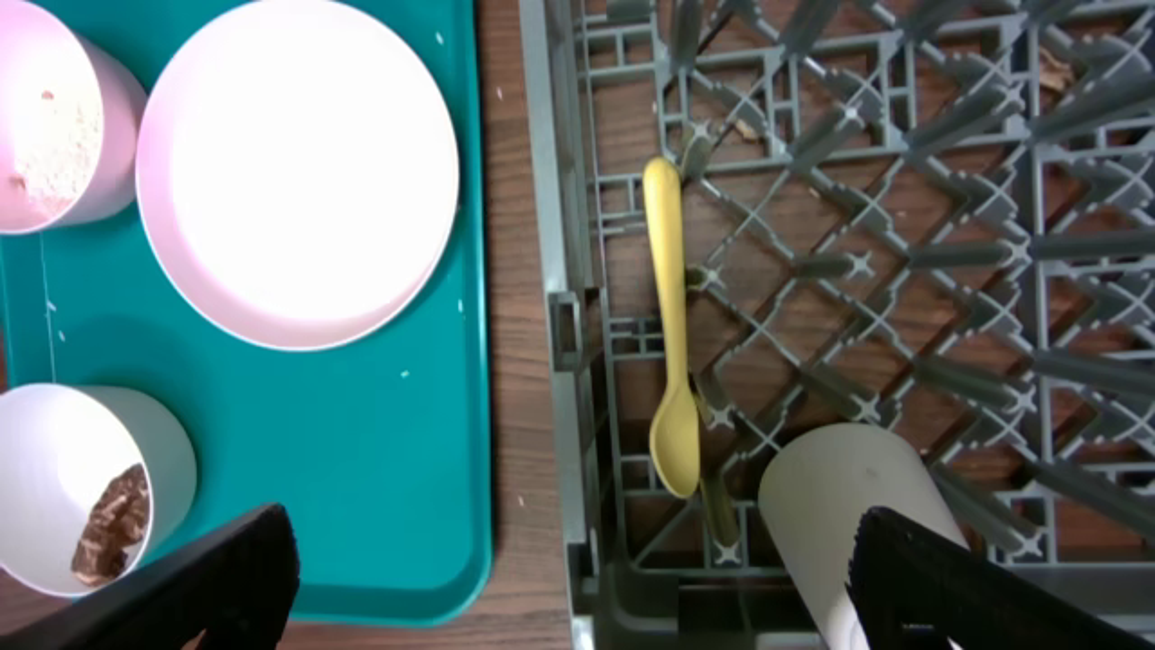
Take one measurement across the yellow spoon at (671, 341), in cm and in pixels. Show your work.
Physical size ~ 14.9 cm
Edge pixels: (666, 161), (676, 495)
Size in the image = sqrt((676 - 666)**2 + (495 - 161)**2) = 334 px
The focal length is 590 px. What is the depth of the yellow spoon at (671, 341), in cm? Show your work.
Distance from the camera = focal length * physical size / size in the image = 590 * 14.9 / 334 = 26.3 cm
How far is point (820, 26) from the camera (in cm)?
23.9
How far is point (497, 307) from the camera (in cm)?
32.1
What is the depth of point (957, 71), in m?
0.256
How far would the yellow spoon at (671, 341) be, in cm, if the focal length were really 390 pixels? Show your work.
Distance from the camera = focal length * physical size / size in the image = 390 * 14.9 / 334 = 17.4 cm
